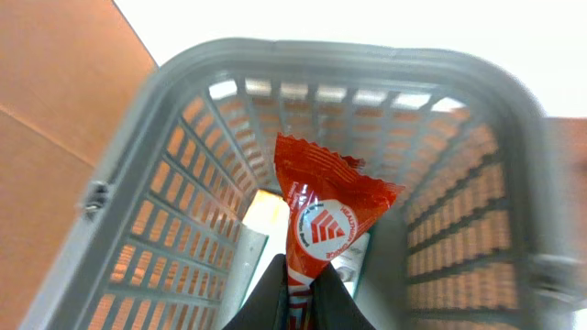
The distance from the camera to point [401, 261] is 39.1 cm.
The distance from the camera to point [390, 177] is 36.9 cm.
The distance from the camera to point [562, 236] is 16.3 cm.
